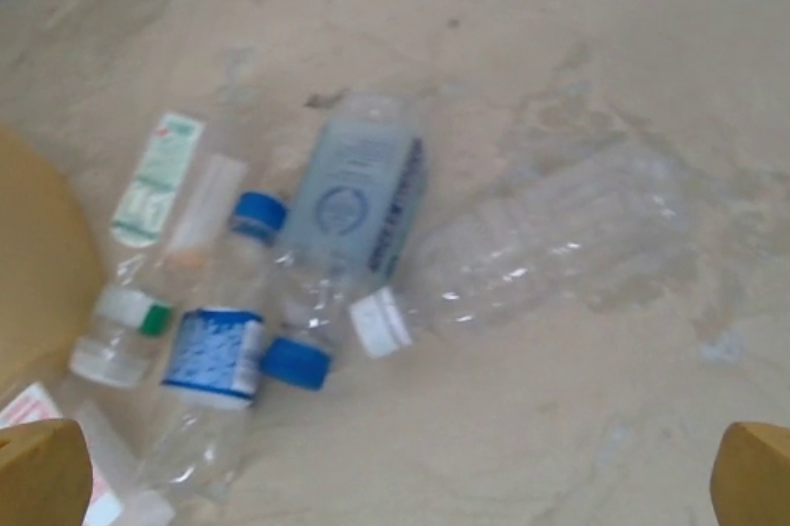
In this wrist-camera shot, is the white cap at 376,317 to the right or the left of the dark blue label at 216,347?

right

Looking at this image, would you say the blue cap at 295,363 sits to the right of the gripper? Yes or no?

no

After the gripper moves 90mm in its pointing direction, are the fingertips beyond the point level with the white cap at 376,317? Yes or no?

no

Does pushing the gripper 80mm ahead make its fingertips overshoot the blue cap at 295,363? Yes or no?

no

